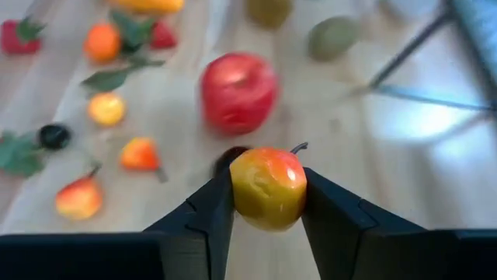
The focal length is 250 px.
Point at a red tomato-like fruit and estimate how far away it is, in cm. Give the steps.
Location: (238, 82)
Endpoints: (239, 53), (239, 134)
Size in the image = 134 − 53 = 81 px
Actual size ≈ 7.6 cm
Distance from the camera = focal length × actual size ÷ size in the image = 250 × 7.6 ÷ 81 = 23.5 cm
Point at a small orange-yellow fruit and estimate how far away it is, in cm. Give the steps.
Location: (107, 105)
Endpoints: (106, 92), (106, 125)
Size in the image = 125 − 92 = 33 px
Actual size ≈ 3.1 cm
Distance from the camera = focal length × actual size ÷ size in the image = 250 × 3.1 ÷ 33 = 23.5 cm
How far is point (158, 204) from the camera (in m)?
0.23
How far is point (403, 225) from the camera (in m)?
0.06
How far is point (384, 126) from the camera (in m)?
0.32
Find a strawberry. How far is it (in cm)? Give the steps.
Location: (163, 40)
Endpoints: (151, 35), (175, 35)
Size in the image = 175 − 151 = 24 px
Actual size ≈ 2.7 cm
Distance from the camera = focal length × actual size ÷ size in the image = 250 × 2.7 ÷ 24 = 28.1 cm
